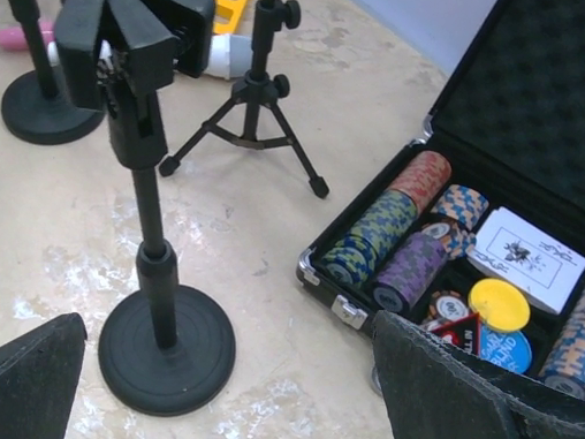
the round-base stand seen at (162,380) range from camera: 376 millimeters
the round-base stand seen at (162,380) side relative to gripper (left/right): left
